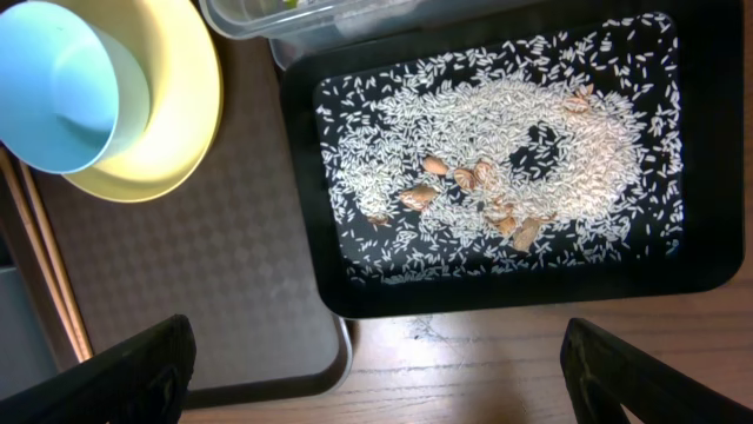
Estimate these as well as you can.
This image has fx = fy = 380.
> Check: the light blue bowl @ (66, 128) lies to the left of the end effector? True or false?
True
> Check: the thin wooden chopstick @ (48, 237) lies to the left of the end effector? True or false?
True
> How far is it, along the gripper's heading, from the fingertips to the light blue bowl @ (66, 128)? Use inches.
9.8 inches
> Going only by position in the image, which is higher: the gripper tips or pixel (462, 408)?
The gripper tips
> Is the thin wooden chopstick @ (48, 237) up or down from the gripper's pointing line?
Down
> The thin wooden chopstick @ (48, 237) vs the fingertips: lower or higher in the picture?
Higher
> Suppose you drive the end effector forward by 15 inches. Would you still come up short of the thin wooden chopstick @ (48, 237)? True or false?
False
